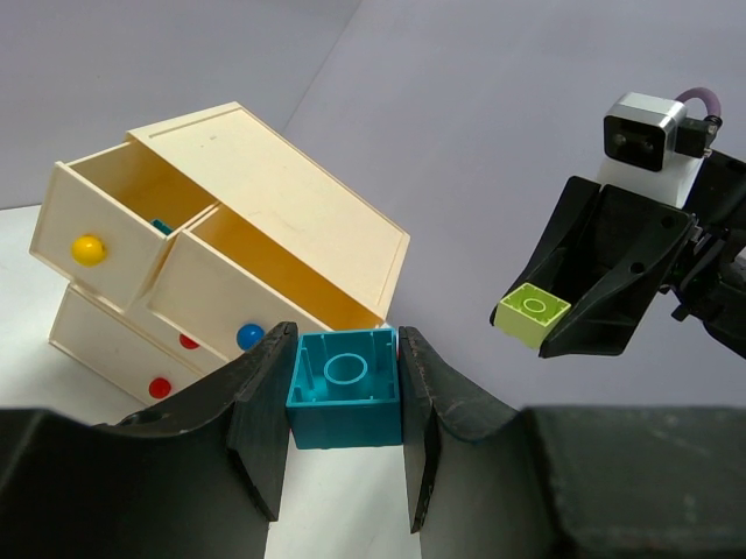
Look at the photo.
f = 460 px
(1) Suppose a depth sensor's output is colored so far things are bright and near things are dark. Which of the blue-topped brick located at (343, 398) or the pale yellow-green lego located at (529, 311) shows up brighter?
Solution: The pale yellow-green lego
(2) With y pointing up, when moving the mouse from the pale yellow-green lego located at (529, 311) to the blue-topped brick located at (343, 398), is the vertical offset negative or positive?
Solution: Negative
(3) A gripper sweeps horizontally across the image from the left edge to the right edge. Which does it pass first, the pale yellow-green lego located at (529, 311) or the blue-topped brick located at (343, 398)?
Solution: The blue-topped brick
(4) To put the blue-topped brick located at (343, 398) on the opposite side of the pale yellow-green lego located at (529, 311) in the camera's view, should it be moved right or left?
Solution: Right
